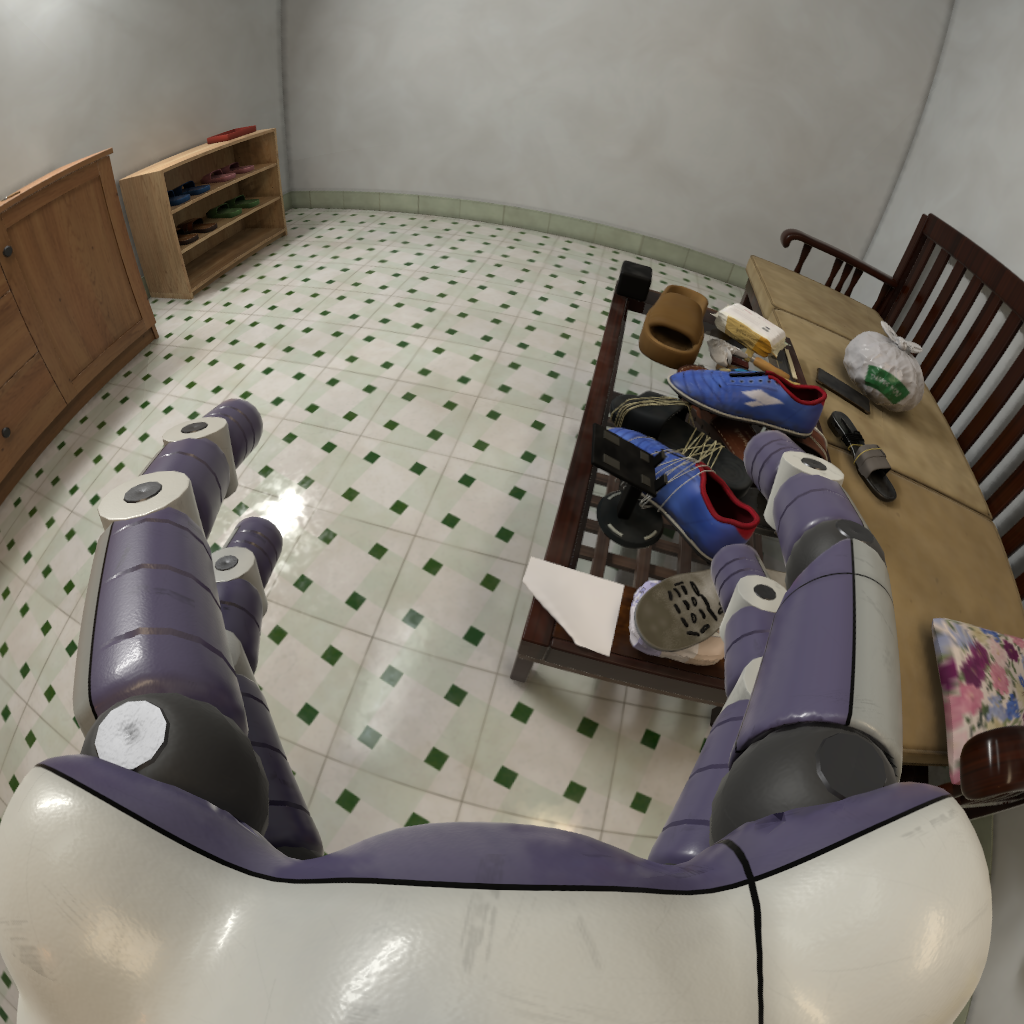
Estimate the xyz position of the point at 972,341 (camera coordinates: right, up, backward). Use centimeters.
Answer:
(141.1, 52.2, -90.6)

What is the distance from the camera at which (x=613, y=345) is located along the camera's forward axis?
0.815m

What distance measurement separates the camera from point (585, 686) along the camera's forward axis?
2.816 ft

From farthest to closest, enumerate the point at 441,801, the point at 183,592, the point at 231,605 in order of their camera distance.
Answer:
the point at 441,801
the point at 231,605
the point at 183,592

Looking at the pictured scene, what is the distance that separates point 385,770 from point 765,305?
5.161ft

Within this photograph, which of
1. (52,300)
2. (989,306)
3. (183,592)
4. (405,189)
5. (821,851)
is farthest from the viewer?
(405,189)

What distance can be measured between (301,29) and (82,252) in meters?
1.865

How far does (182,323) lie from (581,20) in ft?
7.218

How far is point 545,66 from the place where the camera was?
5.044ft

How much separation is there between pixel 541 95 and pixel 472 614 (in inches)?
91.33

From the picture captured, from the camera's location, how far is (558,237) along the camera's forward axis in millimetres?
2224

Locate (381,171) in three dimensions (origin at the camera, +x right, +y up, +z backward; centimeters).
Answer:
(-73.3, 191.3, -213.8)

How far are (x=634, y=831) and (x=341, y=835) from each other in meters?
0.507

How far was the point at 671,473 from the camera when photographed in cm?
54.5

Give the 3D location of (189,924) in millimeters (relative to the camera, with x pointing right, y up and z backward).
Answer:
(-31, -39, -25)

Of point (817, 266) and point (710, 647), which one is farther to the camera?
point (817, 266)

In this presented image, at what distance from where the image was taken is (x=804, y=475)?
14.1cm

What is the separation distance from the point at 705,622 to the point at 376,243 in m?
2.265

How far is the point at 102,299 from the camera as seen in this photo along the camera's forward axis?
1095mm

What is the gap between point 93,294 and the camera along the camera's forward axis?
1048 mm

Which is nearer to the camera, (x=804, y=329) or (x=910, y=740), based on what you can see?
(x=910, y=740)

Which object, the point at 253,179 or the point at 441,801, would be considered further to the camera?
the point at 253,179

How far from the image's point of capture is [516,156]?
194.9 cm
